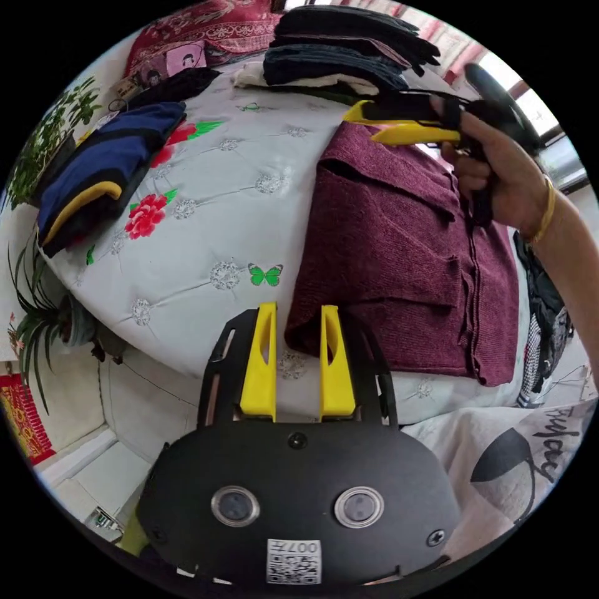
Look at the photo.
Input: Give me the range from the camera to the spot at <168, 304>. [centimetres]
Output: I'd estimate 17.3 cm.
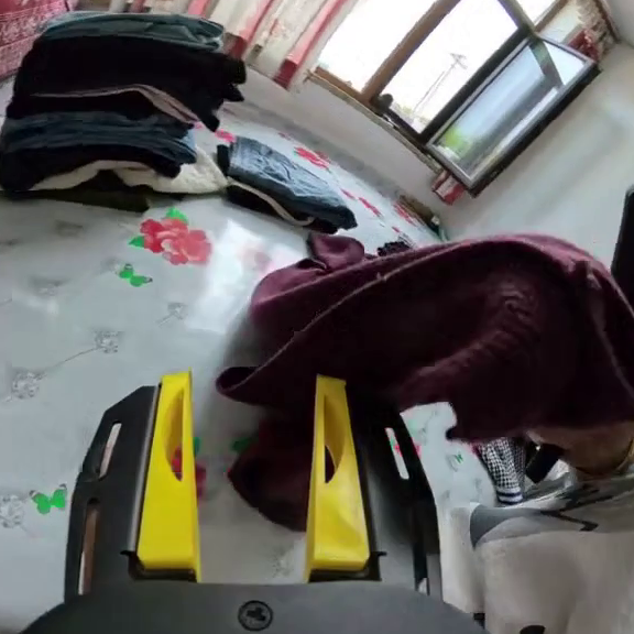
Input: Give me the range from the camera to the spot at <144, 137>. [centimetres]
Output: I'd estimate 45.8 cm.
